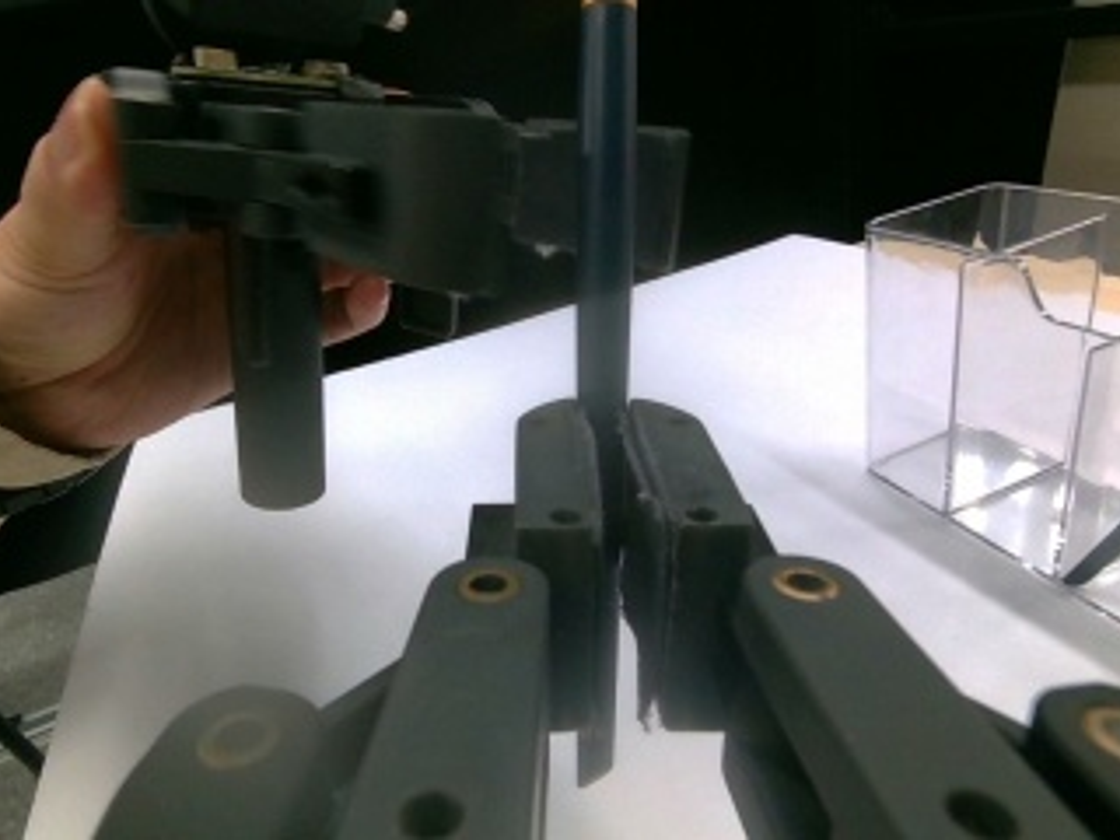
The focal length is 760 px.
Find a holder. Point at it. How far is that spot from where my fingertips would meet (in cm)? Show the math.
Where the fingertips would meet: pixel (598, 463), depth ≈ 11.2 cm
Holder: pixel (1076, 341), depth ≈ 20.1 cm
Forward = object depth - fingertip depth = 20.1 - 11.2 = 8.9 cm
Right of the fingertips ≈ 13.4 cm
Down from the fingertips ≈ -2.7 cm
Straight-line distance = sqrt(forward^2 + right^2 + down^2) = sqrt(8.9^2 + 13.4^2 + (-2.7)^2) = 16.3 cm
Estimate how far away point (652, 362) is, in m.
0.43
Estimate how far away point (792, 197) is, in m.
1.10
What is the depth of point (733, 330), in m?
0.45
